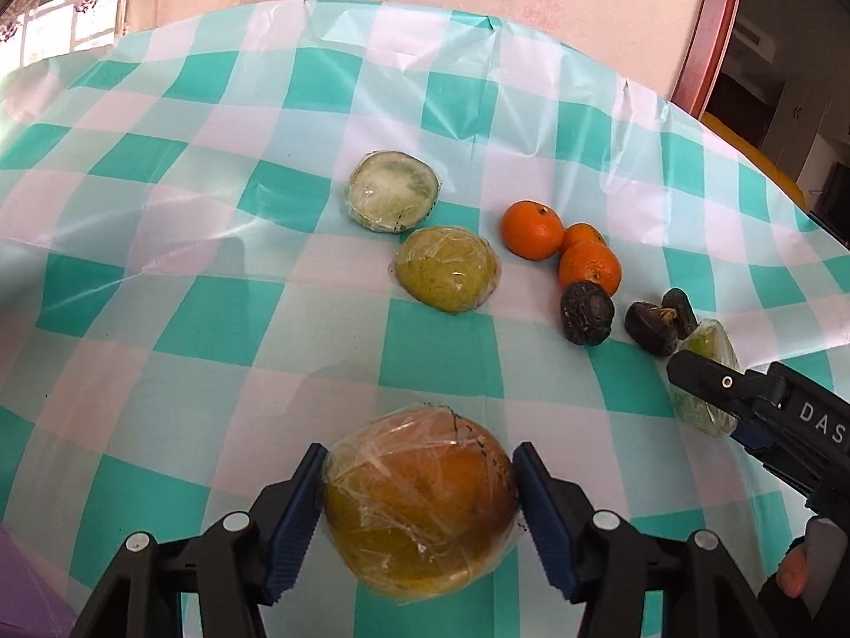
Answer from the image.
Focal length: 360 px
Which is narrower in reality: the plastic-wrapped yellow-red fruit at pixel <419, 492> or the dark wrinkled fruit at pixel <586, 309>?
the dark wrinkled fruit
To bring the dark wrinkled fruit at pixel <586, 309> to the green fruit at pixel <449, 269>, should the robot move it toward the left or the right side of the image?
left
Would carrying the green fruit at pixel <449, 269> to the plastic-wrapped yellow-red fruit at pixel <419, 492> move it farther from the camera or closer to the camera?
closer
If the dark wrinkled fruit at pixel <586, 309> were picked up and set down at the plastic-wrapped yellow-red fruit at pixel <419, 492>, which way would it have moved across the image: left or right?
left
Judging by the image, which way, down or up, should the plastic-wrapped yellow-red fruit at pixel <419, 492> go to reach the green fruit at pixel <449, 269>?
up
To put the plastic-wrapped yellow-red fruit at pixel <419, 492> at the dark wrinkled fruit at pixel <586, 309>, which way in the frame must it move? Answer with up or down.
up
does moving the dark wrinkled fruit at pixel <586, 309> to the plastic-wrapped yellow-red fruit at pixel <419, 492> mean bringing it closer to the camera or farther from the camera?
closer
